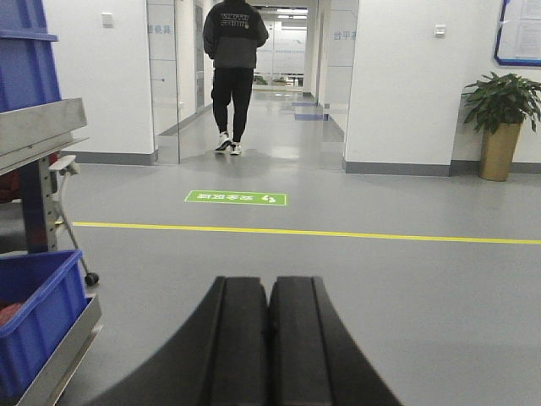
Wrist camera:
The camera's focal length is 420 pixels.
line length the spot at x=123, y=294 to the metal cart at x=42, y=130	1.12 m.
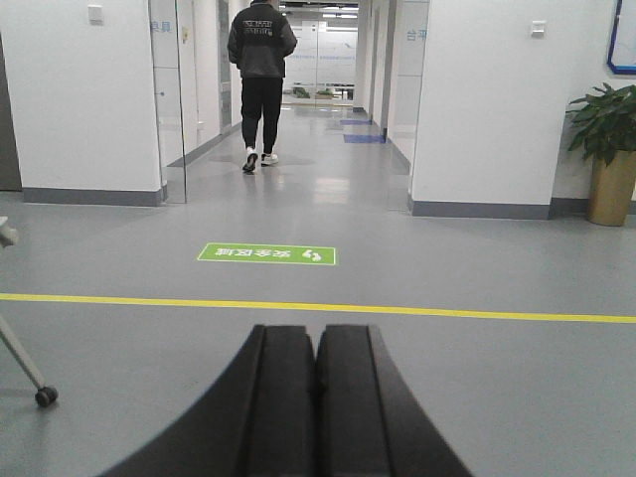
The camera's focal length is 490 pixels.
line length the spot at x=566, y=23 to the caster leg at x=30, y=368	3.32 m.
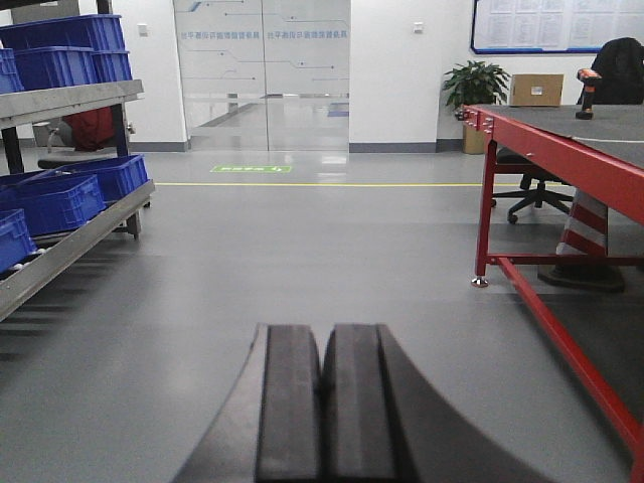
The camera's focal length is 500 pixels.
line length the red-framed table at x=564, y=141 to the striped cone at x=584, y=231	0.90 m.
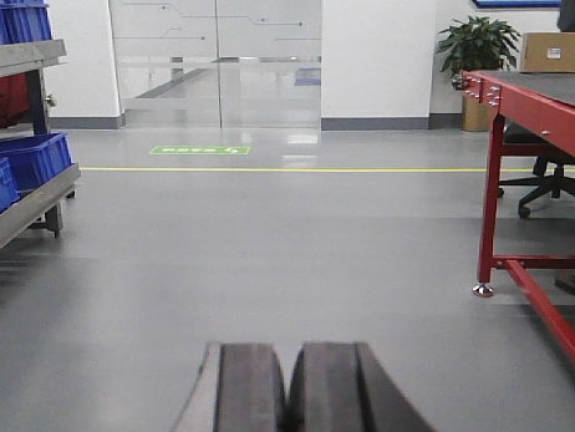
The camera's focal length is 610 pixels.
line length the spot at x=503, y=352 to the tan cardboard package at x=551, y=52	1.20 m.
